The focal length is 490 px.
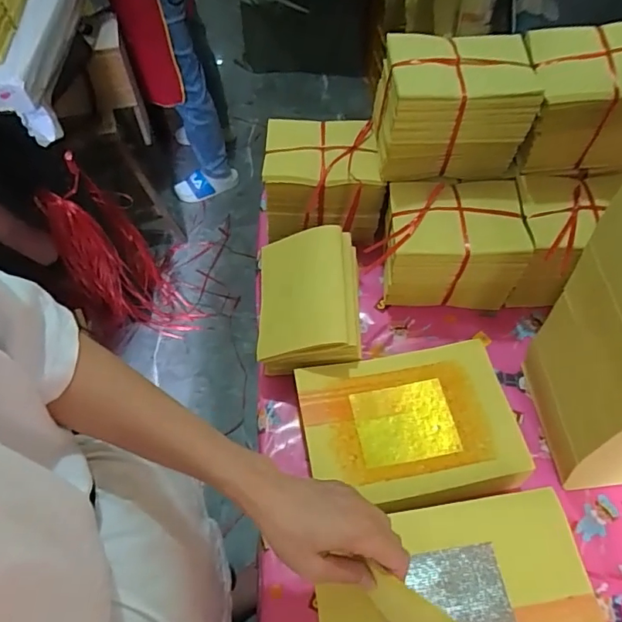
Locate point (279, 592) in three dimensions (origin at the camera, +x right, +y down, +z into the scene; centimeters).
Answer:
(-3.3, 28.9, 50.8)

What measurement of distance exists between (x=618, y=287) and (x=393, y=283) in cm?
26.1

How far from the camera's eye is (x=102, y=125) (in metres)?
1.392

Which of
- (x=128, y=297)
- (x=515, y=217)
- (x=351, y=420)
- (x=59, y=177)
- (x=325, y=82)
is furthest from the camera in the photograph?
(x=325, y=82)

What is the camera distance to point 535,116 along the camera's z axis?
56.2cm

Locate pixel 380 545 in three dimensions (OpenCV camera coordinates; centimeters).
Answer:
(5.3, 17.7, 37.4)

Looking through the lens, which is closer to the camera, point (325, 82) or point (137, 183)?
point (137, 183)

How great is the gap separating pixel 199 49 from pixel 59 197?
2.871 feet

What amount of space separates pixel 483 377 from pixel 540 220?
0.688 ft

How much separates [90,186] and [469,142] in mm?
952

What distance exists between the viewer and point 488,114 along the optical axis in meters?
0.565

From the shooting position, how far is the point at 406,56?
57.2 centimetres

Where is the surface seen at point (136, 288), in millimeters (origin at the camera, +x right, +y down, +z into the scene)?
(-484, -62, 1369)

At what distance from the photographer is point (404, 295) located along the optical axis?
672 mm

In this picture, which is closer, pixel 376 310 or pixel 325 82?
pixel 376 310

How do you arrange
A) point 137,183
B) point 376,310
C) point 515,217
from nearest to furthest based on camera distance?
point 515,217 < point 376,310 < point 137,183

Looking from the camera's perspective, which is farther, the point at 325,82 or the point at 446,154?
the point at 325,82

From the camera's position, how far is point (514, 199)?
61.5 cm

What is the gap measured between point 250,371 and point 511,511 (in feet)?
3.616

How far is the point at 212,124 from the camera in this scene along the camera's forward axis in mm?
1694

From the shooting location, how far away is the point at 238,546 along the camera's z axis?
3.963ft

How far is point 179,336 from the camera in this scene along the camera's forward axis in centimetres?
152.6

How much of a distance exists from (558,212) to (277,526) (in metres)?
0.495
